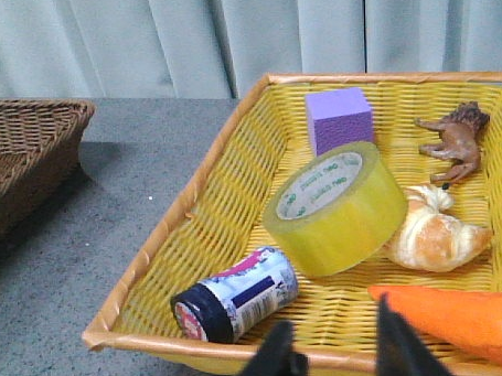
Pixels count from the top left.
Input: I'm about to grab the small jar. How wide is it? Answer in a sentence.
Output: To fit around the small jar, the fingers should spread 4.3cm.
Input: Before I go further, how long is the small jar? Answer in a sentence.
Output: The real-world length of the small jar comes to approximately 8.6cm.
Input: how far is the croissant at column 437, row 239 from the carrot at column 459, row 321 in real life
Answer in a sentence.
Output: The straight-line distance between the carrot and the croissant is 9.5cm.
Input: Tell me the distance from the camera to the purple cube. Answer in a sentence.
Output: Relative to the camera, the purple cube sits at a depth of 53.7cm.
